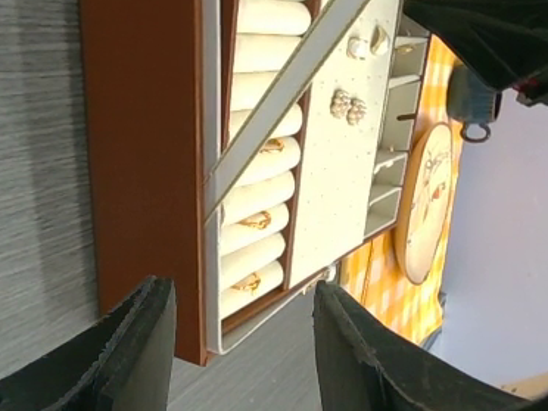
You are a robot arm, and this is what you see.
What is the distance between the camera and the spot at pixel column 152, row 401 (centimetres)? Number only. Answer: 11.0
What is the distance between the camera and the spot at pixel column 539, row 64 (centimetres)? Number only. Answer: 32.7
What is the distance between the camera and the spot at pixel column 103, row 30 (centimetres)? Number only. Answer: 21.8
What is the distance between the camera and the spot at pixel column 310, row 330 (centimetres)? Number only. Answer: 49.7
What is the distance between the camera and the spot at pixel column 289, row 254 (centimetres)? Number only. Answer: 28.7
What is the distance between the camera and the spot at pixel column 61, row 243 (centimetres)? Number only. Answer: 23.6
